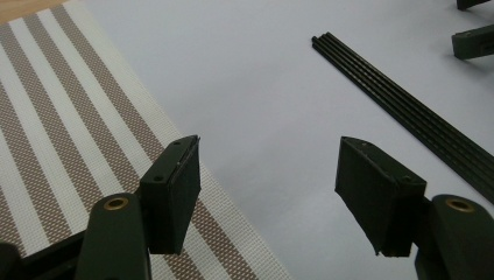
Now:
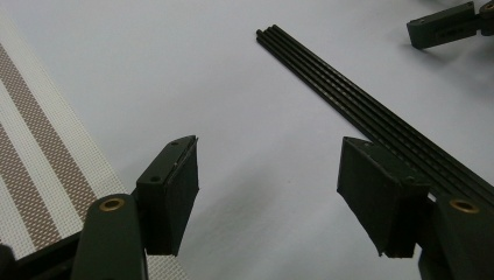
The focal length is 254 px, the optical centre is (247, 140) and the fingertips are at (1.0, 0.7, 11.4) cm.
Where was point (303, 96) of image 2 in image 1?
[352, 94]
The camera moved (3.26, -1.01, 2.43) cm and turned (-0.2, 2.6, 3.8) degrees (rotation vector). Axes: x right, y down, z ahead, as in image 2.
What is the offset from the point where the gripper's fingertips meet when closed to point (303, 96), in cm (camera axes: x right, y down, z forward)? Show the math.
Match in image 1: (352, 94)
Lens distortion: small
Without the rotation = (352, 94) rotated by (0.2, -2.6, -3.8) degrees = (336, 88)
Disparity in x = 336 − 303 = 33 px
Pixels from centre = 336 − 247 = 89 px
Depth = (focal length × move right − pixels from centre × move ahead) ÷ disparity = (254 × 3.26 − 89 × 2.43) ÷ 33 = (828.04 − 216.27) ÷ 33 = 611.77 ÷ 33 = 18.5 cm
Right of the camera = (x − centre x) × depth ÷ focal length = (303 − 247) × 18.5 ÷ 254 = 4.1 cm
Down from the camera = (y − centre y) × depth ÷ focal length = (96 − 140) × 18.5 ÷ 254 = -3.2 cm
Offset = (right, down, depth) − fingertips = (4.1, -3.2, 18.5) − (1.0, 0.7, 11.4) = (3.1, -3.9, 7.1) cm
Would closing now pinch that exact spot? no
